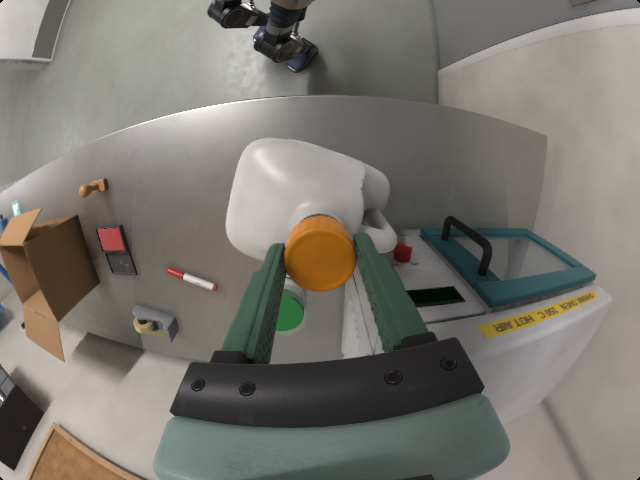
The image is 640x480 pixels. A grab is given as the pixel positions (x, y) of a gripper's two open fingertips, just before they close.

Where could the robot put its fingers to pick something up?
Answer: [[187, 285], [194, 266]]

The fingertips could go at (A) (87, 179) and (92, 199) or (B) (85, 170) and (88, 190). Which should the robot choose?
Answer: A

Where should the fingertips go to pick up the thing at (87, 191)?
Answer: [[87, 179], [91, 199]]

